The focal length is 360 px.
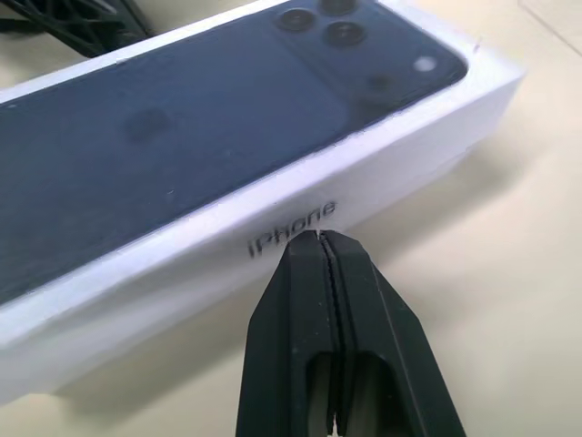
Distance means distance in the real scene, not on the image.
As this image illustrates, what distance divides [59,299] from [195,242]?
3.1 centimetres

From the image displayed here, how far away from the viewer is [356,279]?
0.227ft

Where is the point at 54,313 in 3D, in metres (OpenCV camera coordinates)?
(-0.049, 0.020, 0.074)

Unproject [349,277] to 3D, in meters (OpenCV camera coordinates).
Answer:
(0.012, 0.011, 0.070)

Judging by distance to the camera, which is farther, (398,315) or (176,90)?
(176,90)

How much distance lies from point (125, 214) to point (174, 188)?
0.01 m

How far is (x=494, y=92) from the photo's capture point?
0.337ft

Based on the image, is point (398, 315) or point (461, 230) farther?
point (461, 230)

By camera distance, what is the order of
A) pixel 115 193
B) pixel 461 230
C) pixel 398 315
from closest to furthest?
1. pixel 398 315
2. pixel 115 193
3. pixel 461 230

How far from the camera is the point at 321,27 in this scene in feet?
0.40

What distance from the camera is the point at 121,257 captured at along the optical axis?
0.262ft

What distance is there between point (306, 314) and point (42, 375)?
0.236 ft

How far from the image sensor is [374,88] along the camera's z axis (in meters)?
0.10

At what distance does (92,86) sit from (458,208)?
0.456 ft

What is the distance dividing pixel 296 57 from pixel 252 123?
3.2 cm

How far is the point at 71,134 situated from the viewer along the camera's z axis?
0.332 feet

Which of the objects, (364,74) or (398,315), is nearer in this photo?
(398,315)

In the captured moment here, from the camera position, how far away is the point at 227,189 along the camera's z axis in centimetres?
8.8

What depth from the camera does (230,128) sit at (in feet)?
0.32

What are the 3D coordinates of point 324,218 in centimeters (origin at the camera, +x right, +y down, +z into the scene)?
(1.1, 0.0, 10.4)

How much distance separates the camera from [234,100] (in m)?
0.10

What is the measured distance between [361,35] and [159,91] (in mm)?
68

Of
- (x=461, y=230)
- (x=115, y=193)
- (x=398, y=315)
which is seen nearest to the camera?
(x=398, y=315)
